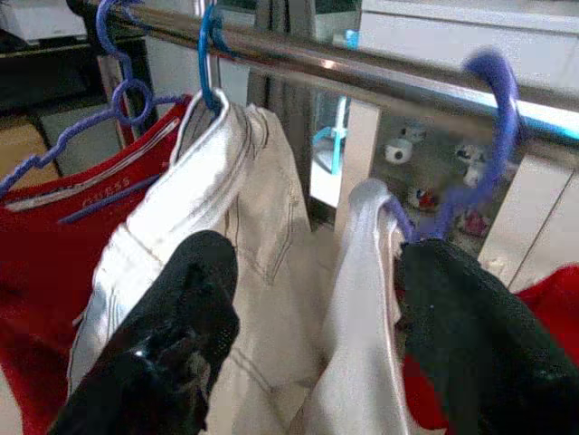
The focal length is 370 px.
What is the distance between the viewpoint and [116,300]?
20.3cm

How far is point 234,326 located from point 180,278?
1.8 cm

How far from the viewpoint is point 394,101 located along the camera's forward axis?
0.152 meters

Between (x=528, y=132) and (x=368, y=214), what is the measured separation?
0.127 metres

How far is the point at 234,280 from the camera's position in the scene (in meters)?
0.094

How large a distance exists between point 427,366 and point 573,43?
54.5 centimetres

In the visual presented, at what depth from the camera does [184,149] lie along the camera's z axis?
228 millimetres

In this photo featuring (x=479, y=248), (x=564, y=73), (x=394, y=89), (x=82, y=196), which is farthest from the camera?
(x=479, y=248)

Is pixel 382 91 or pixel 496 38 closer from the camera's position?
pixel 382 91

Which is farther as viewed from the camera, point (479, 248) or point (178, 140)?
point (479, 248)

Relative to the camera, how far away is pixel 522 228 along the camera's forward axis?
1.966 feet

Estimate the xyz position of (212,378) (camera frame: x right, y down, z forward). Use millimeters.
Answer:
(-15, 33, 73)

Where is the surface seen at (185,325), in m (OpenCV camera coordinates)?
(-0.019, 0.020, 0.067)

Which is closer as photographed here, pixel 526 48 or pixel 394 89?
pixel 394 89

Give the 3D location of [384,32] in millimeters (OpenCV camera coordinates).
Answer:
(159, -302, 606)

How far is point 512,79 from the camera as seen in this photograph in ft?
0.416

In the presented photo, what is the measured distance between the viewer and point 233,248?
0.319 feet

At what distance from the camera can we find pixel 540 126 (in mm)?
121

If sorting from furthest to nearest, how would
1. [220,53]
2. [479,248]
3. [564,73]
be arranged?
1. [479,248]
2. [564,73]
3. [220,53]

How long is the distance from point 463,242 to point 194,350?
0.847 meters

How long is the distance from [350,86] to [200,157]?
0.094 metres

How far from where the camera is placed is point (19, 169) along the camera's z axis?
291 mm

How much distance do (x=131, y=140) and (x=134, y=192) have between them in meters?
0.073
